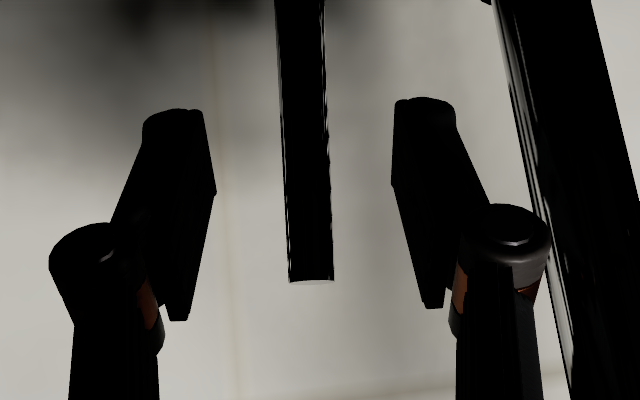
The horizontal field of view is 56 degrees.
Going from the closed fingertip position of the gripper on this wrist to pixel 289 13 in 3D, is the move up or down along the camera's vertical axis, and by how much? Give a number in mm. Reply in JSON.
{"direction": "up", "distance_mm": 39}

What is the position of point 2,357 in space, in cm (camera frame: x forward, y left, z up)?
(18.9, 10.0, -5.0)

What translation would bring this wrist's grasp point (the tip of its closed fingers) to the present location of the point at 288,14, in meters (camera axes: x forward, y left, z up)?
(0.002, 0.003, 0.038)

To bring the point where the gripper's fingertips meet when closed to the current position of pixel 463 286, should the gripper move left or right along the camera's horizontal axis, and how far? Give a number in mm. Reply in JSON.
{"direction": "right", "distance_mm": 30}

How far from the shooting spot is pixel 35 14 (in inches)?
8.58

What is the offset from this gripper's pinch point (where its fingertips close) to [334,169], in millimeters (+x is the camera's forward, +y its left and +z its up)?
(80, -9, 6)

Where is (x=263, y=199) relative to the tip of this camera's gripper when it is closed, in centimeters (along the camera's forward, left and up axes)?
(7.4, 1.6, -0.4)

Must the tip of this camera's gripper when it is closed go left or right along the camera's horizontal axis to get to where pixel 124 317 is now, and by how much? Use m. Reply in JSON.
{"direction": "left", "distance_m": 0.026}

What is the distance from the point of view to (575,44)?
138 millimetres

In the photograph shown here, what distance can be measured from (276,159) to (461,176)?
0.109 metres

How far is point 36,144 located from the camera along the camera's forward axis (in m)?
0.206

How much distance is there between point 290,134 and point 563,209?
6.3 centimetres

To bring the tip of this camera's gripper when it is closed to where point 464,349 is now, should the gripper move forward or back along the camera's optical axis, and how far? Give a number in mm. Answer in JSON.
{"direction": "back", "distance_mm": 42}

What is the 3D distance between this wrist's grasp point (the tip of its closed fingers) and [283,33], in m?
0.034

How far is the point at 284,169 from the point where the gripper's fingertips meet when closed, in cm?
0.5

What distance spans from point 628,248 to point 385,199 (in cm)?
9.8

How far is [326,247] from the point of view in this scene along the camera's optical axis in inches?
5.02

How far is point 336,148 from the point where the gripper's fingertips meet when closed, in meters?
0.084

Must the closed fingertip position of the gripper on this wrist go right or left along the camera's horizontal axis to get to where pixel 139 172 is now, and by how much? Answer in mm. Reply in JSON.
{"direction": "left", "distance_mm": 32}

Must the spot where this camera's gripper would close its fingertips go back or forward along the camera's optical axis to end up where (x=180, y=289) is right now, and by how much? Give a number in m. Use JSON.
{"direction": "back", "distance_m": 0.021}
